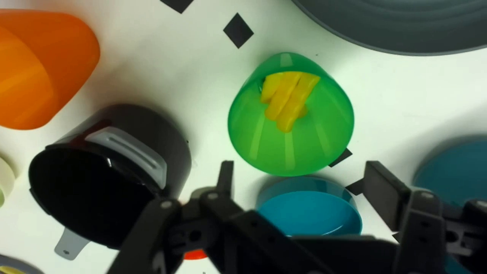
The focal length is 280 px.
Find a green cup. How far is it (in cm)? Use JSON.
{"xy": [293, 153], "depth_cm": 21.0}
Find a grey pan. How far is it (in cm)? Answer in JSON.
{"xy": [420, 27], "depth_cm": 19.6}
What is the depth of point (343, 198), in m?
0.277
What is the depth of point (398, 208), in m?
0.128
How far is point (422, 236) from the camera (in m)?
0.087
